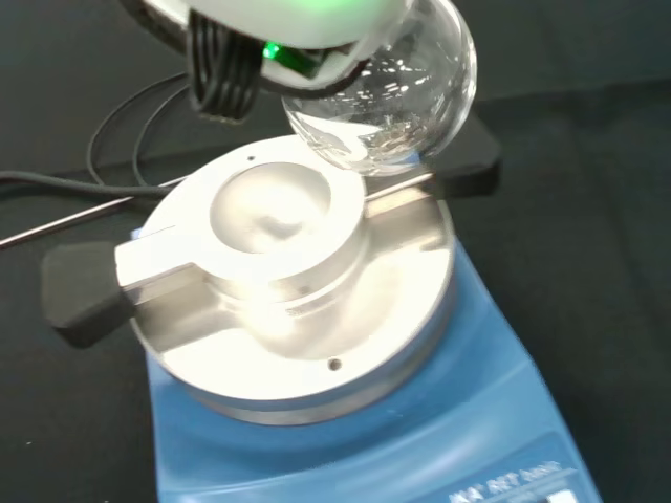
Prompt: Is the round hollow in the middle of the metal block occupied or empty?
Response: The round hollow is empty, with nothing sitting in it.

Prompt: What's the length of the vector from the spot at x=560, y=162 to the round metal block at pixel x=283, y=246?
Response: 19.5 centimeters or so.

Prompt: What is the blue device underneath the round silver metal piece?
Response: A laboratory hot plate stirrer

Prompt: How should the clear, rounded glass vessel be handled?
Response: Hold it gently but securely and avoid knocking it against the metal, since glass can break.

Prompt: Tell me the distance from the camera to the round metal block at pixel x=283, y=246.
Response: Looks like 26.2 centimeters.

